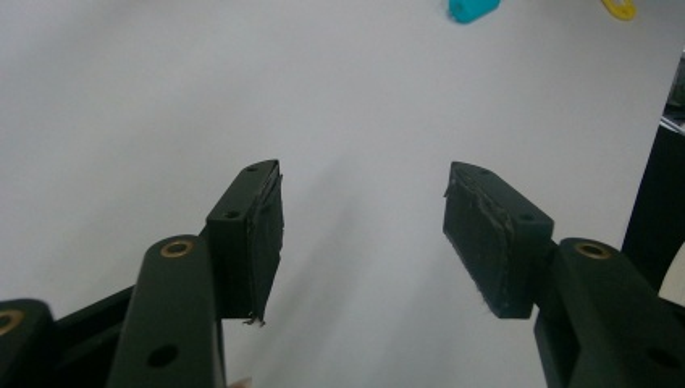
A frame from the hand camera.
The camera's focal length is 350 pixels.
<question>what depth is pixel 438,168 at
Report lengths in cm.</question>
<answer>approximately 18.5 centimetres</answer>
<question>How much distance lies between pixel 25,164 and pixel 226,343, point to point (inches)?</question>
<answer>approximately 4.7 inches</answer>
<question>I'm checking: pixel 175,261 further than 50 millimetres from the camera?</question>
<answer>yes</answer>
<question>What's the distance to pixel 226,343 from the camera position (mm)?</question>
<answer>approximately 139 millimetres</answer>
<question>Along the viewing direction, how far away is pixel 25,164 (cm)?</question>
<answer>approximately 15.2 centimetres</answer>
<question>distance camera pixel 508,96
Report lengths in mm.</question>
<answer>approximately 212 millimetres</answer>
